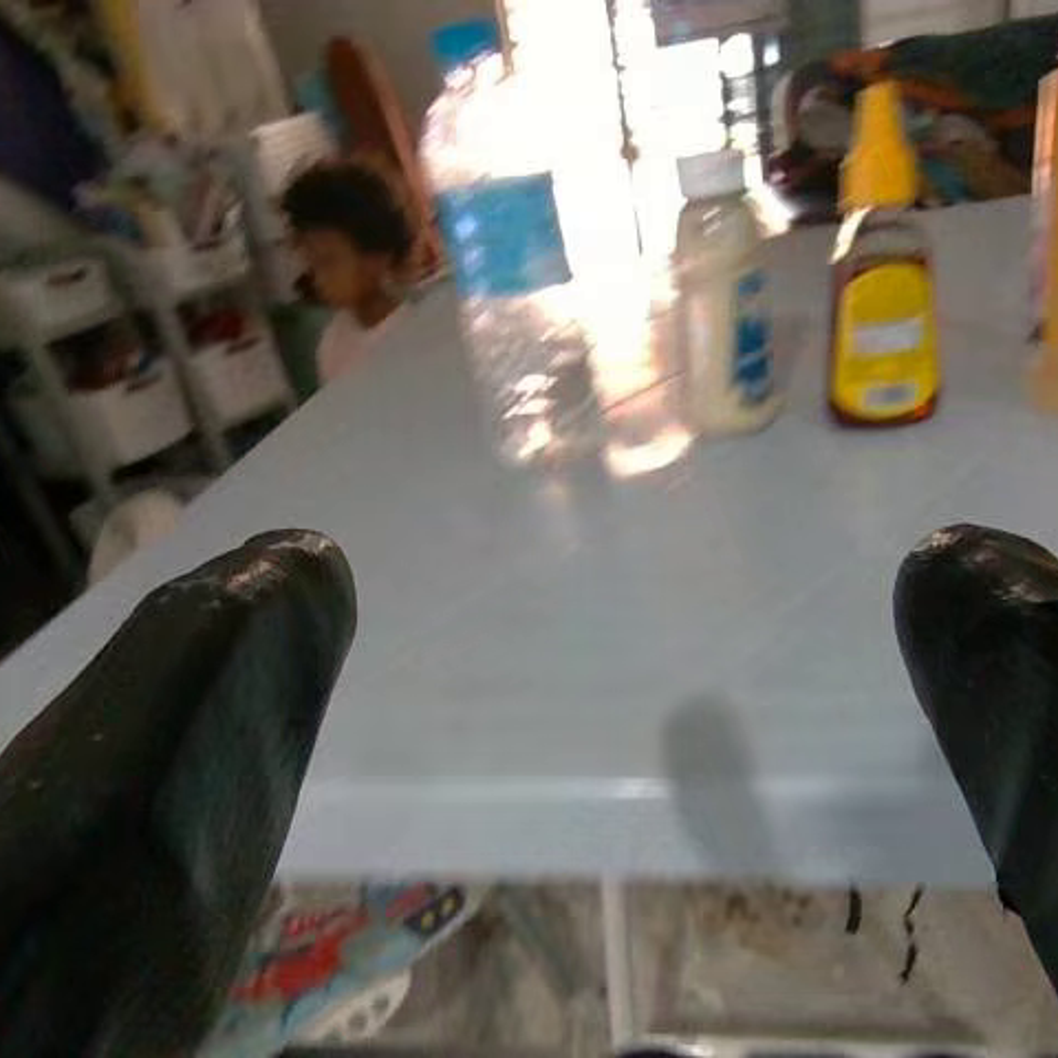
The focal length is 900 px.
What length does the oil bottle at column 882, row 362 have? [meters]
Roughly 0.150 meters at its longest.
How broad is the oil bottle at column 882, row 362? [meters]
0.042 meters wide.
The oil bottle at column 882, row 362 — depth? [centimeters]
Roughly 42.3 centimeters.
